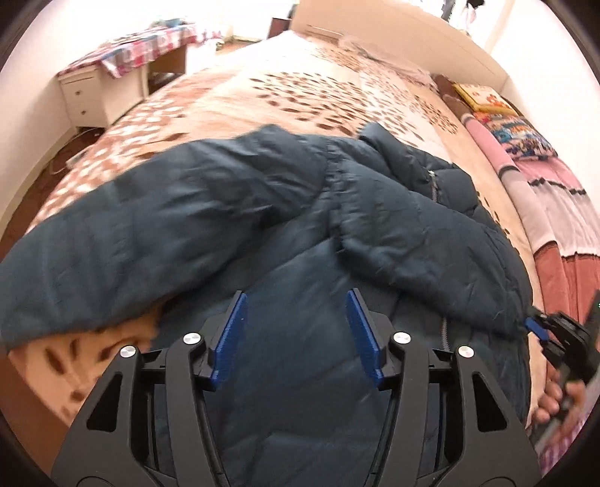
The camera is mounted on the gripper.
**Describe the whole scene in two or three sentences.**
A bedroom is seen through a wide-angle camera, with a dark padded jacket laid across a bed and one sleeve stretched out to the left. A black gripper with blue pads reaches in from the bottom, and a hand at the right edge holds another black device with a blue part. Behind the bed are a pale headboard and white walls, with a small desk covered by a checked cloth at the upper left and folded fabrics along the right.

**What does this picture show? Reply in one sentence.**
A dark blue padded jacket is spread out on a bed with a beige and brown patterned cover, seen from above a black gripper with blue-tipped fingers.

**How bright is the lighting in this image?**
Bright, with pale, washed-out areas near the top

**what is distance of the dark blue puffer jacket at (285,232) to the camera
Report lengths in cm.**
19.7 cm

